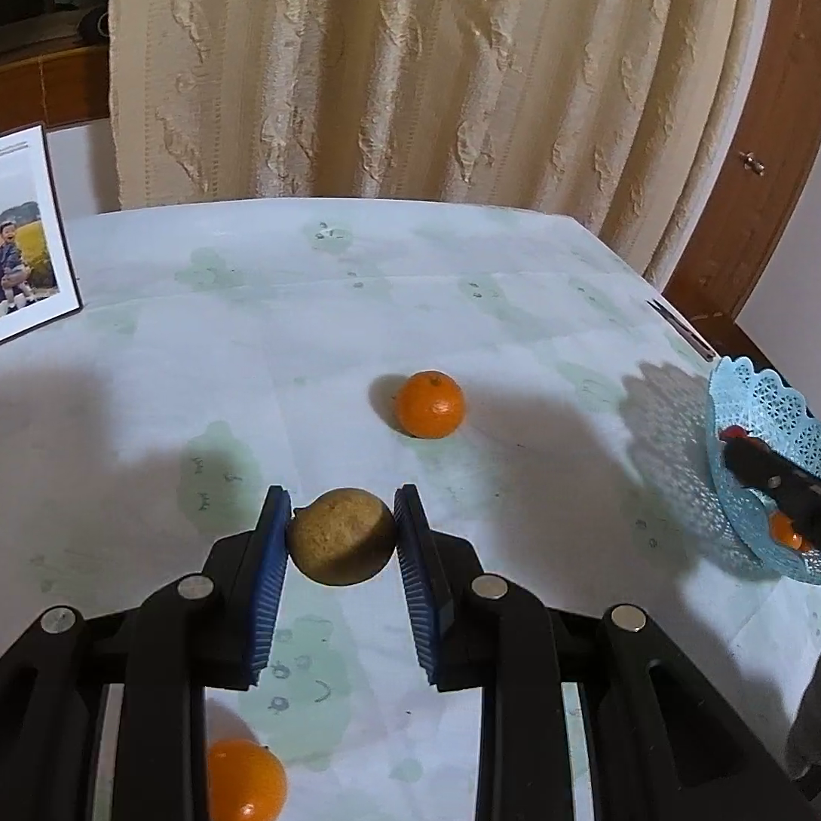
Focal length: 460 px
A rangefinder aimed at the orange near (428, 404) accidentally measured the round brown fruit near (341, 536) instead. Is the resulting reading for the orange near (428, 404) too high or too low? too low
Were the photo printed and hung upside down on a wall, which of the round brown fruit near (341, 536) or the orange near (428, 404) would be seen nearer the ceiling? the round brown fruit
